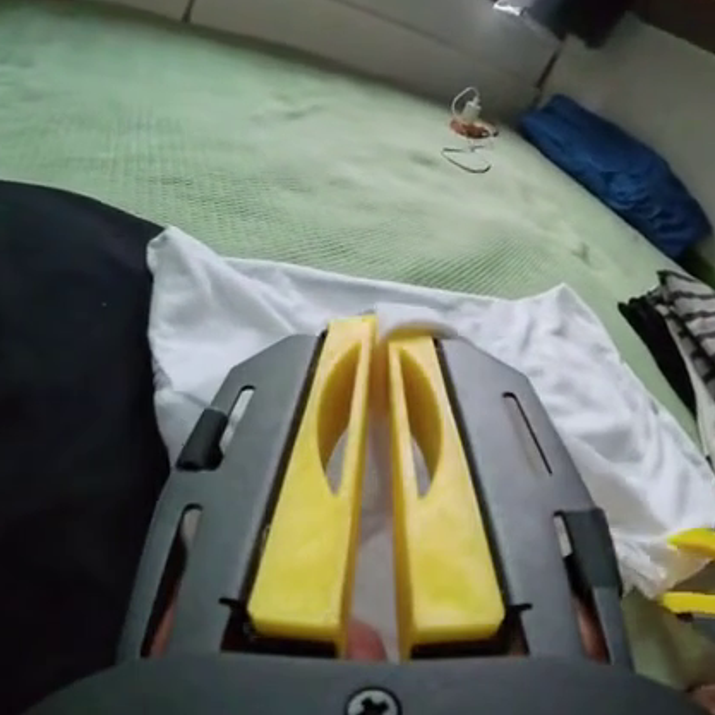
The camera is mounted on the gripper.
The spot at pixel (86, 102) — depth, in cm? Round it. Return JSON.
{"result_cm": 50}
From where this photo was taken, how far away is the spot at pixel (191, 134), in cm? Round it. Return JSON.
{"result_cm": 53}
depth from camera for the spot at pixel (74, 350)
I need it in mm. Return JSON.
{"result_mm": 222}
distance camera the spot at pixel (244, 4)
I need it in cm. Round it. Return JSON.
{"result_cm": 108}
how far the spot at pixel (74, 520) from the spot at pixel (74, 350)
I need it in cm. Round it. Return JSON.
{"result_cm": 9}
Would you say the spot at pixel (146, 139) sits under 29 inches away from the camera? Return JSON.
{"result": true}
